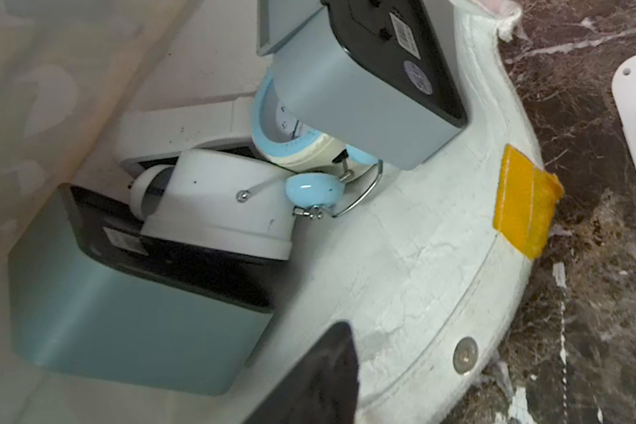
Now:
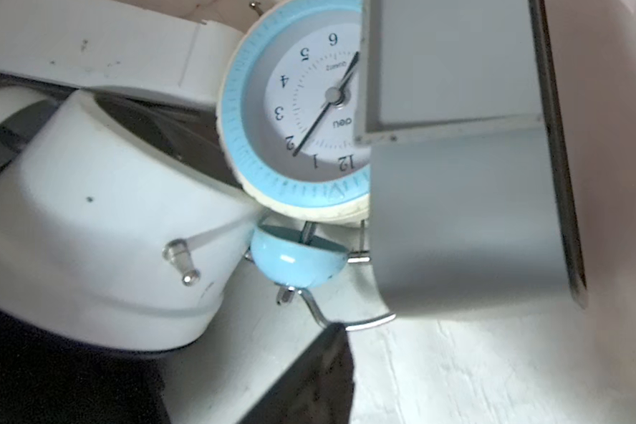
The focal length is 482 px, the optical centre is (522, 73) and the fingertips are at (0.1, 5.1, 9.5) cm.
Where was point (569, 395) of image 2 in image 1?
[466, 179]
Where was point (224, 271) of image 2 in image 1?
[280, 214]
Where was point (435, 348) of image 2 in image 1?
[400, 203]
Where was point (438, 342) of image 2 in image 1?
[401, 199]
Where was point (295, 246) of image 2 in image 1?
[304, 177]
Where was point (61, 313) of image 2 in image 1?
[197, 235]
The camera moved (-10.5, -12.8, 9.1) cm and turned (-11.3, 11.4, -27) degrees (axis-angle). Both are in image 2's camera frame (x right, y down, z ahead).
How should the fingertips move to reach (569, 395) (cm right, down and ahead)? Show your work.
In image 1: (466, 179)
Lens distortion: small
With the camera's turn undone = (466, 179) rotated by (11.3, -11.4, 27) degrees = (348, 28)
Parallax in y = 28 - 395 = -367 px
Pixels from centre = 28 - 73 = -45 px
Depth = (focal length * move down - pixels from centre * move ahead) / parallax = (482 * (-12.8) - (-45) * 9.1) / (-367) = (-6169.6 - (-409.5)) / (-367) = -5760.1 / (-367) = 15.7 cm
Right of the camera ~ 1.5 cm
Down from the camera ~ 9.8 cm
From the fingertips = (right, down, depth) - fingertips = (1.5, 9.8, 15.7) - (0.1, 5.1, 9.5) = (1.4, 4.7, 6.2) cm
Between the fingers? no
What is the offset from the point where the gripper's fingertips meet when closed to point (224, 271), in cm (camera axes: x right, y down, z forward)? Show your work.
In image 1: (280, 214)
Lens distortion: small
With the camera's turn undone = (280, 214) rotated by (11.3, -11.4, 27) degrees = (131, -32)
Parallax in y = -32 - 271 = -303 px
Pixels from centre = -32 - 73 = -105 px
Depth = (focal length * move down - pixels from centre * move ahead) / parallax = (482 * (-12.8) - (-105) * 9.1) / (-303) = (-6169.6 - (-955.5)) / (-303) = -5214.1 / (-303) = 17.2 cm
Right of the camera ~ -10.6 cm
Down from the camera ~ 6.6 cm
From the fingertips = (right, down, depth) - fingertips = (-10.6, 6.6, 17.2) - (0.1, 5.1, 9.5) = (-10.7, 1.5, 7.7) cm
Between the fingers? no
